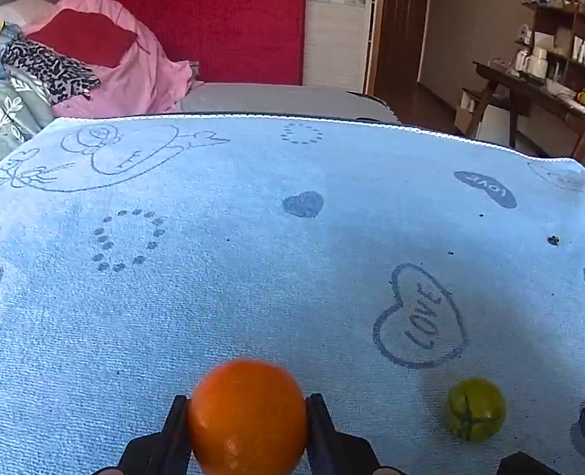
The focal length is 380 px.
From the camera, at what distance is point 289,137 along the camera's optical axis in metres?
0.410

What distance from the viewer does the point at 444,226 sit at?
0.945 ft

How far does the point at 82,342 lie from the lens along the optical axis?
16.2 centimetres

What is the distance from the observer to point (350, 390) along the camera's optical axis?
163mm

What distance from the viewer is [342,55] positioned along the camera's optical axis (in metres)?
3.016

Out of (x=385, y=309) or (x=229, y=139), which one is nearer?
(x=385, y=309)

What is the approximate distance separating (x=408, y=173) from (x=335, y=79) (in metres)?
3.071

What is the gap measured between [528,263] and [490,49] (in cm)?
361.4

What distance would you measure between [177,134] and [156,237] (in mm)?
186

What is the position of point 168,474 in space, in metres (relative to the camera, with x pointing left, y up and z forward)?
(0.028, -0.055, 0.074)

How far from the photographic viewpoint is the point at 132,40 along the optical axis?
152.6 cm

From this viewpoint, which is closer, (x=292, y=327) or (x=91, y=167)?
(x=292, y=327)

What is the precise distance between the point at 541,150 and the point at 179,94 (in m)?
2.278

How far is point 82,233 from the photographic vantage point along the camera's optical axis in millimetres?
236

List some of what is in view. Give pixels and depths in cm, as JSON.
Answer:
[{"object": "blue towel-covered table", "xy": [190, 283], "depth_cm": 20.5}, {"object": "desk", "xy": [539, 91], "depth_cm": 155.7}]

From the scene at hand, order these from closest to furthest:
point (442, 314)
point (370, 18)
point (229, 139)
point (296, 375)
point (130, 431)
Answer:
1. point (130, 431)
2. point (296, 375)
3. point (442, 314)
4. point (229, 139)
5. point (370, 18)

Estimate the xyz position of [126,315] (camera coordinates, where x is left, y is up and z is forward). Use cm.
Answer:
(8.6, -3.8, 18.1)

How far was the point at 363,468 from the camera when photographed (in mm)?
77
